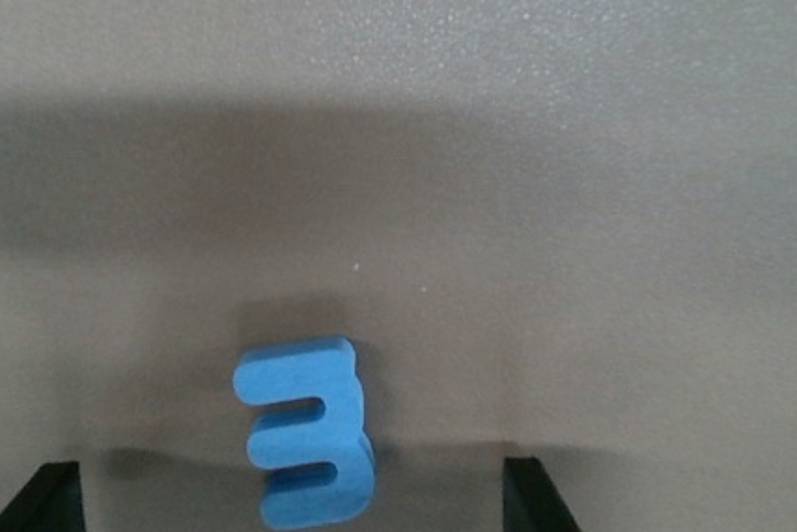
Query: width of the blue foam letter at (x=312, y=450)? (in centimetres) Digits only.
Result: 2.3
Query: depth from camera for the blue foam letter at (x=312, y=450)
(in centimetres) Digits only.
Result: 14.1
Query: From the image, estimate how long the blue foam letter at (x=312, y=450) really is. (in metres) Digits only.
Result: 0.037
